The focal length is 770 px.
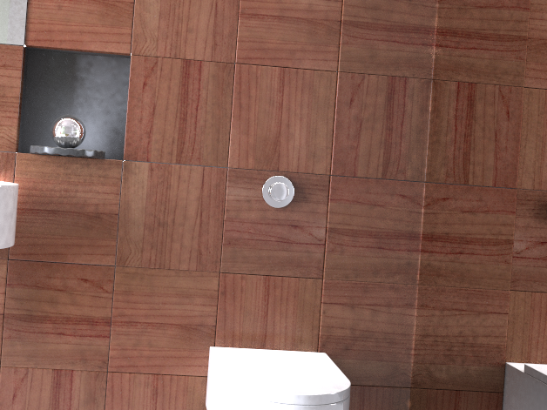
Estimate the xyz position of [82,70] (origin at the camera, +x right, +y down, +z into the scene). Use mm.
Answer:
(-597, -419, 2359)

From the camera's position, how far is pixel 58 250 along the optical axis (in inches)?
89.2

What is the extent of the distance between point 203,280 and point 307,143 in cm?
52

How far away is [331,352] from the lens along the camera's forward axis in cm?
241

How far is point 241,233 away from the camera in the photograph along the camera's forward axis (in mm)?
2348

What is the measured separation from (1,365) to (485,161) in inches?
58.4

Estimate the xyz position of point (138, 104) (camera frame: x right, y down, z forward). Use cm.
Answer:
(-40, -30, 228)

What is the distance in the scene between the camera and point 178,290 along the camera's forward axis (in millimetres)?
2330

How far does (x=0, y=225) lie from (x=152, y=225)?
497 mm

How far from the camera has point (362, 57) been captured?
7.79ft

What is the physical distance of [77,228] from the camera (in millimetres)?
2271

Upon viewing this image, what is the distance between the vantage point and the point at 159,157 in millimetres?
2298

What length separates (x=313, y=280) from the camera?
2392 millimetres

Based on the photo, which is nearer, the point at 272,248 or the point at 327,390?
the point at 327,390

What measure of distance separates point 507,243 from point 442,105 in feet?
1.92

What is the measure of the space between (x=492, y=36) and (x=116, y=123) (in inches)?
44.5

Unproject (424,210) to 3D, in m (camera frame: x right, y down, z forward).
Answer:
(0.46, 0.01, 2.42)

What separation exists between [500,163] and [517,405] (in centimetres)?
56

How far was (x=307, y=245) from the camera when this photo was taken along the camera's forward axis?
238 centimetres

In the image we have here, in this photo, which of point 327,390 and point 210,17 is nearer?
point 327,390

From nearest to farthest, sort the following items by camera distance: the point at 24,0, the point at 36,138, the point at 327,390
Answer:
1. the point at 327,390
2. the point at 24,0
3. the point at 36,138

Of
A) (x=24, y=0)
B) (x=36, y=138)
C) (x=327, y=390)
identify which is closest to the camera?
(x=327, y=390)
